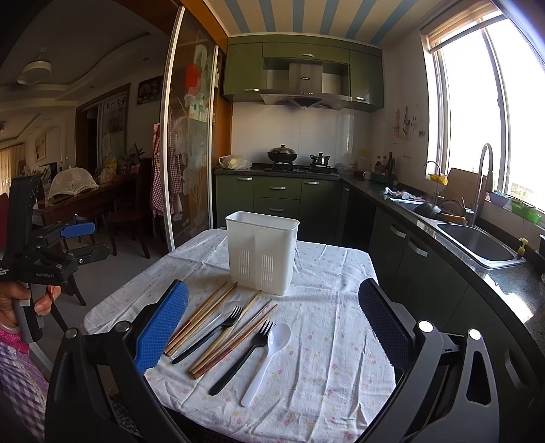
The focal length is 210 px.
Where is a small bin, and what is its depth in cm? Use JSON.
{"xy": [260, 240], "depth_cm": 40.5}
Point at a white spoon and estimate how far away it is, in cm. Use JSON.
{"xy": [279, 337], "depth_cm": 32.2}
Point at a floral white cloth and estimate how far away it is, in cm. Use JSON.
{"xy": [328, 383], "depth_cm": 23.5}
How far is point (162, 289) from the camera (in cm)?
42.3
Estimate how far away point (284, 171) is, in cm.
202.4
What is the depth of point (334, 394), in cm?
21.6
